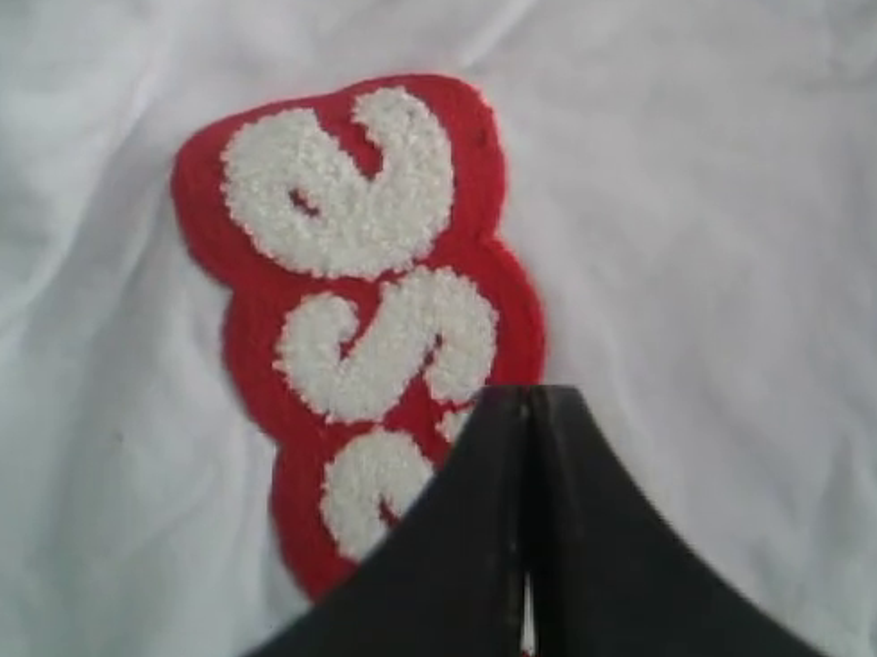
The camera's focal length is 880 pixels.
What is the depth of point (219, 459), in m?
0.181
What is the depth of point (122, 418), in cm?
18.4
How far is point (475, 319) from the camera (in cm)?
18.6
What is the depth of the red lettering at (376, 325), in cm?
18.1
